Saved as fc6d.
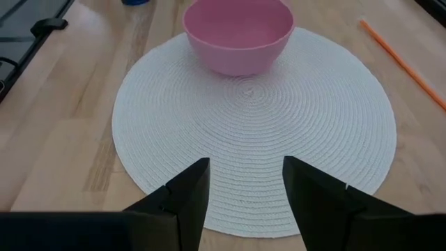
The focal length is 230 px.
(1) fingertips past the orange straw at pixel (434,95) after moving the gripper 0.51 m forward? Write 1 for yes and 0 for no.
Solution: 1
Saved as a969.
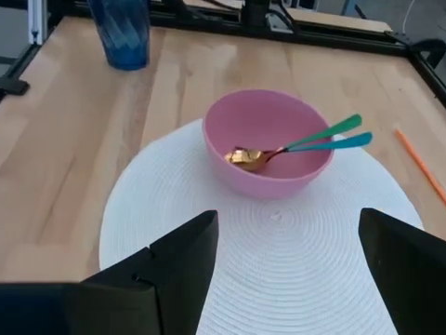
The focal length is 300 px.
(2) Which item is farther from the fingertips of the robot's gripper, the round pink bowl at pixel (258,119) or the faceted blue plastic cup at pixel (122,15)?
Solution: faceted blue plastic cup
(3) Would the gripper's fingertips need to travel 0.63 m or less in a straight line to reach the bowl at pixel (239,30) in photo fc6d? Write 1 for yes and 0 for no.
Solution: 1
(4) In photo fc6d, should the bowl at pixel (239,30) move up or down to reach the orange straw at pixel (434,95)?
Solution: down
